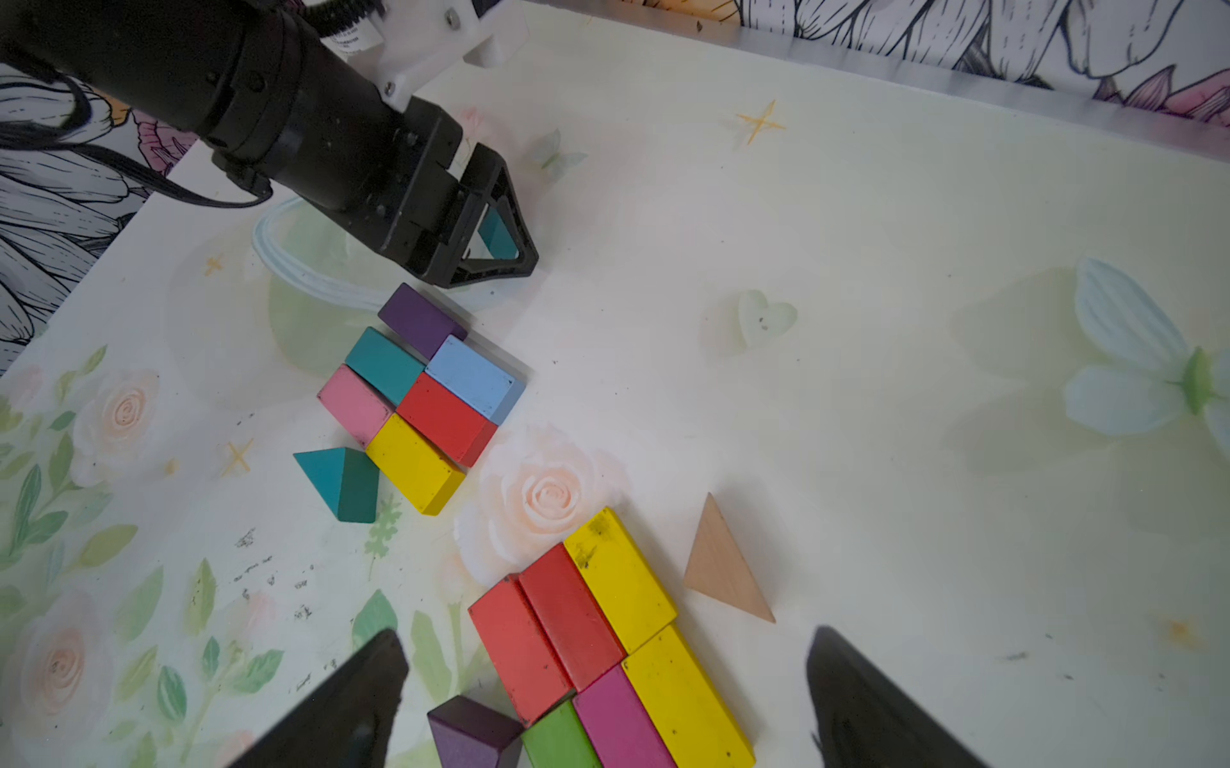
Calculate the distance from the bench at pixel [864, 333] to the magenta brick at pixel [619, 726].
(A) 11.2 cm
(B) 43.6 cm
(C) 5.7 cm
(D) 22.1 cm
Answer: D
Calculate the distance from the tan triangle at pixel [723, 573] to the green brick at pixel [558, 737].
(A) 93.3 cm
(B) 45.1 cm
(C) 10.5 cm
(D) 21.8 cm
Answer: C
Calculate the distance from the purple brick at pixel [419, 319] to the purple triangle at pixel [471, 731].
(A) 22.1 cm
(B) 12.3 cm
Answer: A
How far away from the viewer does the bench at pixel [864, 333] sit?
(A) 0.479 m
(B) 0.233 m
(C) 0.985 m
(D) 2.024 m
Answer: B
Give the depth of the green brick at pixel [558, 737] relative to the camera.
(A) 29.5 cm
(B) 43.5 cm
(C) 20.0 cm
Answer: C
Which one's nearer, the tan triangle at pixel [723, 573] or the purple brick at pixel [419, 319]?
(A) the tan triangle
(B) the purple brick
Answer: A
